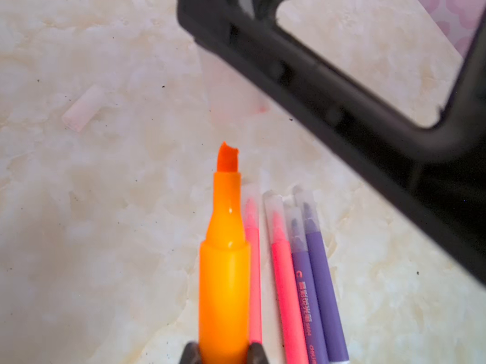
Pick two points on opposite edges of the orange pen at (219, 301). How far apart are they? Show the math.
Actual size ~ 1.3 cm
Opposite edges: (198, 301), (248, 302)
Size in the image = sqrt((248 - 198)**2 + (302 - 301)**2) = 50 px
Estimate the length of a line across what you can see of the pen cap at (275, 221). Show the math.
Actual size ~ 4.3 cm
Opposite edges: (271, 191), (279, 242)
Size in the image = sqrt((279 - 271)**2 + (242 - 191)**2) = 52 px
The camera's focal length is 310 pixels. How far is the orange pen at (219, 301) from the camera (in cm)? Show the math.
Distance = focal length * actual size / size in the image = 310 * 1.3 / 50 = 8.1 cm
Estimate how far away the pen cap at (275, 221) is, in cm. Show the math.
Distance = focal length * actual size / size in the image = 310 * 4.3 / 52 = 25.6 cm
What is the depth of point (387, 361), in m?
0.258
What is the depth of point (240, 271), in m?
0.081
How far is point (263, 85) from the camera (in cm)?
6.2
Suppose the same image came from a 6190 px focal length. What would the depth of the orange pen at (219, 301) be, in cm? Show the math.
Distance = focal length * actual size / size in the image = 6190 * 1.3 / 50 = 160.9 cm
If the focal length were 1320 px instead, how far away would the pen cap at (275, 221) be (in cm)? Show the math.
Distance = focal length * actual size / size in the image = 1320 * 4.3 / 52 = 109.2 cm
